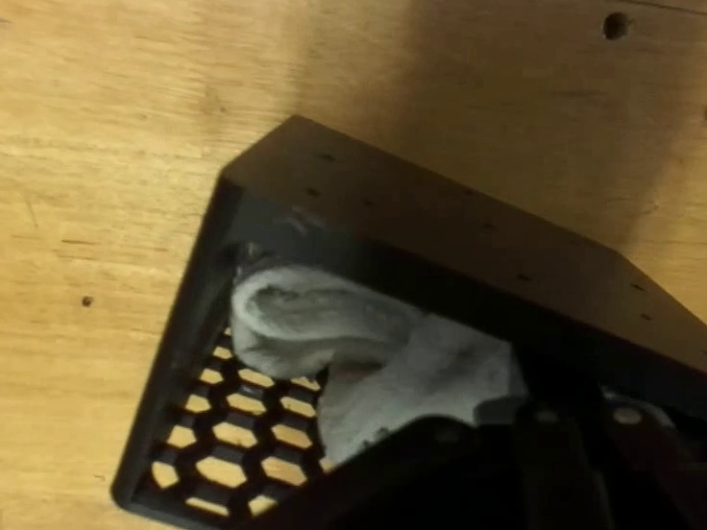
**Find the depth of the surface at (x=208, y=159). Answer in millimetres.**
270 millimetres

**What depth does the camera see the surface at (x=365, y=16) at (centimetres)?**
25.2 centimetres

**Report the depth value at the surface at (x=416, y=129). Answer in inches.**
10.4 inches

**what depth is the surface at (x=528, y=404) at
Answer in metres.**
0.128 metres

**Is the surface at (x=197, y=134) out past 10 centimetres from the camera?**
yes

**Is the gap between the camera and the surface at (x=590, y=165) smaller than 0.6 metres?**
yes

